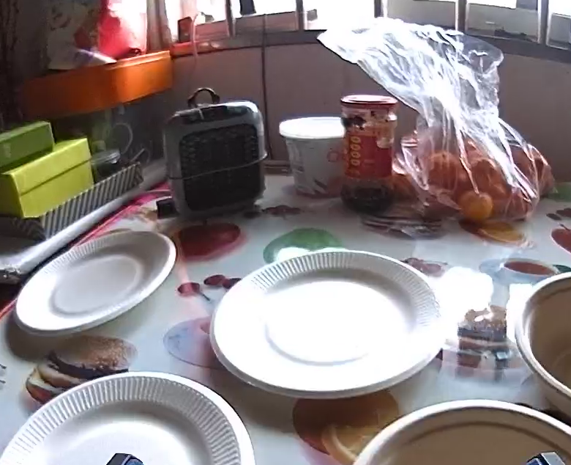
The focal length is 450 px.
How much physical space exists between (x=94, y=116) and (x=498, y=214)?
2.191 ft

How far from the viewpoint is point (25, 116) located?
2.644 feet

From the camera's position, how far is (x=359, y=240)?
464 mm

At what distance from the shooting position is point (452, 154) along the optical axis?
0.51 meters

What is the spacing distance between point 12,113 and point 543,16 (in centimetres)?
105.4

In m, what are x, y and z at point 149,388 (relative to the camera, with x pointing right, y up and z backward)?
(-0.092, -0.099, -0.276)

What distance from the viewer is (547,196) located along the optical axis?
1.877 ft

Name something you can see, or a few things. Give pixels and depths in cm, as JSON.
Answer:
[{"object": "white tub", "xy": [312, 152], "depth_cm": 56.2}, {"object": "small heater", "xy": [217, 159], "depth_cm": 51.9}, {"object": "jar", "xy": [368, 137], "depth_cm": 49.8}]

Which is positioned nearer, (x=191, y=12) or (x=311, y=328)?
(x=311, y=328)

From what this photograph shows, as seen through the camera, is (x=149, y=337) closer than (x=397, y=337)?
No

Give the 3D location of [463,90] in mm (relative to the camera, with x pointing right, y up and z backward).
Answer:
(224, 195, -544)

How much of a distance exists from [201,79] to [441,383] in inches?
29.43

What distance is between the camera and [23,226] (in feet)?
1.93

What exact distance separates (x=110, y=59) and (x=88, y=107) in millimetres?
92

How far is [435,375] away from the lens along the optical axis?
0.28 meters

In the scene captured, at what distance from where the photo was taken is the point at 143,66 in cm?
75.1

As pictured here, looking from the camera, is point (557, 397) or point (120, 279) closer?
point (557, 397)

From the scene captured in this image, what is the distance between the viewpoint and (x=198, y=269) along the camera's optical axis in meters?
0.44
